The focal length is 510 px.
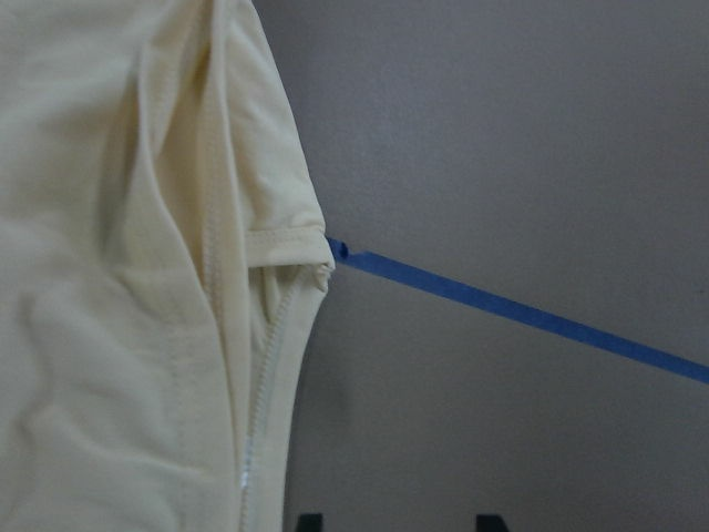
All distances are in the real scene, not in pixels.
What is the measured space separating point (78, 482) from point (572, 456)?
0.225m

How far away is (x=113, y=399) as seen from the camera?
0.620ft

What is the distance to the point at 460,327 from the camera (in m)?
0.257

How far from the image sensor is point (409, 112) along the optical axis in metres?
0.276

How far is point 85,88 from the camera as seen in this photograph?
8.26 inches

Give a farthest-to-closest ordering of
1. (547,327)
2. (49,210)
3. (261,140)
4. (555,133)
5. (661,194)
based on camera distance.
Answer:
(661,194), (555,133), (547,327), (261,140), (49,210)

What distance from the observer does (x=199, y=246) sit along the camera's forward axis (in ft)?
0.709

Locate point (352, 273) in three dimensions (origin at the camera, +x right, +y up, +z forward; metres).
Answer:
(-0.001, -0.004, 0.243)

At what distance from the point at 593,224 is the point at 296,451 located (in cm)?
21.4

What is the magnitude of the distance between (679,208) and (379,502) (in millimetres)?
269

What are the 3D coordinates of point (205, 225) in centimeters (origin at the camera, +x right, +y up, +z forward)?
(-6.4, 1.6, 21.7)

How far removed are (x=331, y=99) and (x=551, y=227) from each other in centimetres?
14.2

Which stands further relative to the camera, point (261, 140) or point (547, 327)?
point (547, 327)

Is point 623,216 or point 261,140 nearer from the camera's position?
point 261,140

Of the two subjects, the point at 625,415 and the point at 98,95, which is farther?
the point at 625,415

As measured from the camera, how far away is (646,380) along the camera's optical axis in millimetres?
290

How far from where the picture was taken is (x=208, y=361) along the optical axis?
0.204 m

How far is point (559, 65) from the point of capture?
326 mm

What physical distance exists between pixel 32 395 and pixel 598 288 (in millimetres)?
279

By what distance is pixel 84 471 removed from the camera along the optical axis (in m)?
0.181

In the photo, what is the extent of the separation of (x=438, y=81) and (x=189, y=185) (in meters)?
0.153

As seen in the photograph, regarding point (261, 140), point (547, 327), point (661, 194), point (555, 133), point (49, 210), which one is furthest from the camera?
point (661, 194)

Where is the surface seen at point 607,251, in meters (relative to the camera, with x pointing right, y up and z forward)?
(0.149, 0.008, 0.303)
